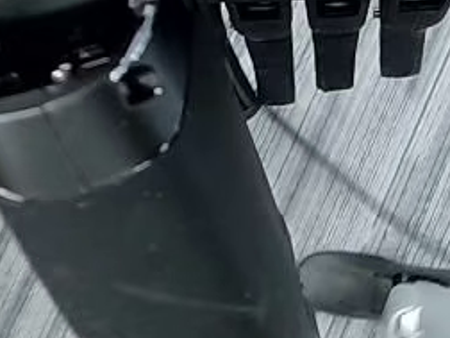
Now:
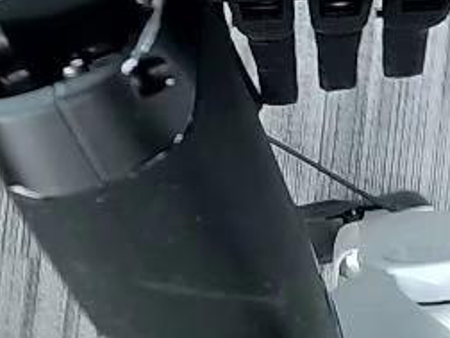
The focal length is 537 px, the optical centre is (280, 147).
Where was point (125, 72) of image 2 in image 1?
moved
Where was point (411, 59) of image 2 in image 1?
on the gripper
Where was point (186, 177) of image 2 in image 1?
on the gripper
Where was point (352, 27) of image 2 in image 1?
on the gripper
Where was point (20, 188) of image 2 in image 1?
on the gripper
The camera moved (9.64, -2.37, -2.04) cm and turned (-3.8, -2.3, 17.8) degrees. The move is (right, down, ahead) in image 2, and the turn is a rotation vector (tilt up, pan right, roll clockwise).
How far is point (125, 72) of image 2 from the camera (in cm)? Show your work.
In image 1: it moved, so can't triangulate
Depth ≈ 5.5 cm
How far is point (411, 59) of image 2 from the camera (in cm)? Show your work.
In image 1: it moves with the camera, so can't triangulate
Depth ≈ 14.5 cm
